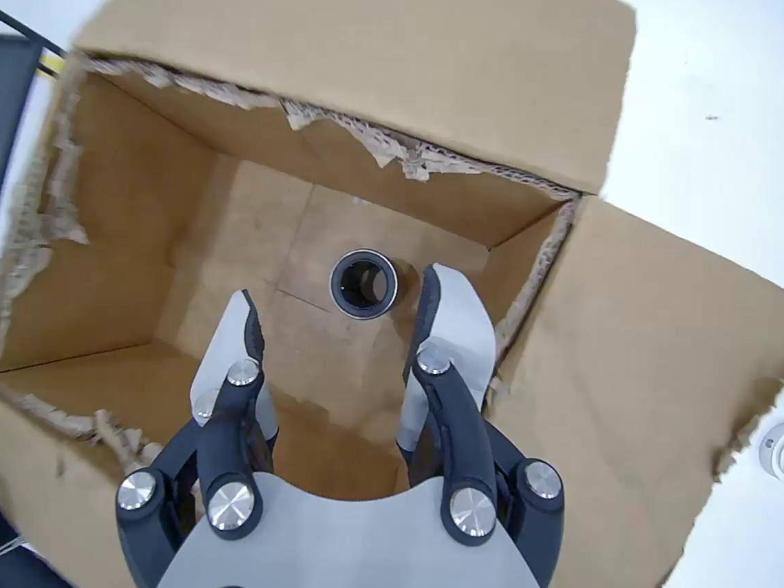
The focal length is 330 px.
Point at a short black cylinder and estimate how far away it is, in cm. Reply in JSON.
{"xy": [350, 274], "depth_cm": 26.4}
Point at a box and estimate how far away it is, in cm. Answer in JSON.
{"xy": [277, 102], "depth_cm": 16.6}
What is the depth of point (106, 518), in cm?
18.2
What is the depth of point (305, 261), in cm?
31.8
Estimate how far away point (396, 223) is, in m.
0.30
